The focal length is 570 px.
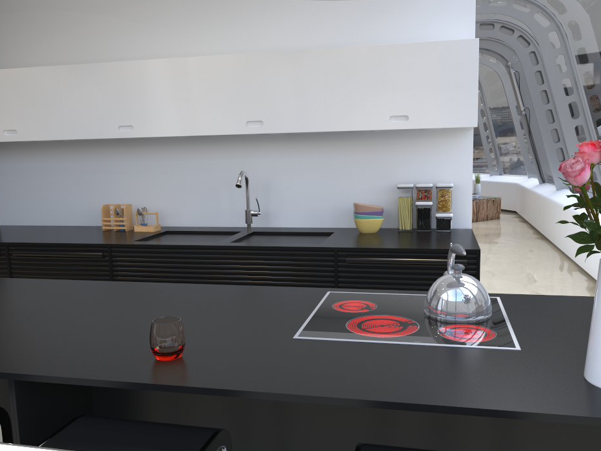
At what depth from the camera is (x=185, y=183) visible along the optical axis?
4294 mm

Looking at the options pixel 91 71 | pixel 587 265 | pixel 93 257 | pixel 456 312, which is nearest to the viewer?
pixel 456 312

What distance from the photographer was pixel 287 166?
4094 mm

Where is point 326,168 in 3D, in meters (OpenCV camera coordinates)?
(0.18, -0.40, 4.03)

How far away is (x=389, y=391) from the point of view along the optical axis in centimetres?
131

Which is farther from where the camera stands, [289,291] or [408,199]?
[408,199]

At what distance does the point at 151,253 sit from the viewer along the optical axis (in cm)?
354

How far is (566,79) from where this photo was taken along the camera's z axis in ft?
24.6

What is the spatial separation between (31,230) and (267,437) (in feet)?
10.9

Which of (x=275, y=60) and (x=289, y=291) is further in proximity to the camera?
(x=275, y=60)

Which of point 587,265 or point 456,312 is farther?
point 587,265

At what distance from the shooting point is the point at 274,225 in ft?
13.7

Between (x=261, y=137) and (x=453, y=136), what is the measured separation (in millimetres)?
1330

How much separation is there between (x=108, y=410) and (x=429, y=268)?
192cm

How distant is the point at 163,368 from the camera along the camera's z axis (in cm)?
149

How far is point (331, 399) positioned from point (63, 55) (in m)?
3.99

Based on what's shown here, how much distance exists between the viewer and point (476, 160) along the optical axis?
44.6 ft

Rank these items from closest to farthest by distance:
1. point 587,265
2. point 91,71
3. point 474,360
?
point 474,360 < point 91,71 < point 587,265

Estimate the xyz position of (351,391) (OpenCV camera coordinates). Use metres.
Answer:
(0.12, 0.38, 1.31)

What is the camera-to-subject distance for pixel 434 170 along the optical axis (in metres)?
3.86

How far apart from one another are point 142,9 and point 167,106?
86 cm

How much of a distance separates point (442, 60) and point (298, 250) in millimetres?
1427

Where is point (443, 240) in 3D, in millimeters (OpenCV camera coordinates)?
(848, 91, 3373)
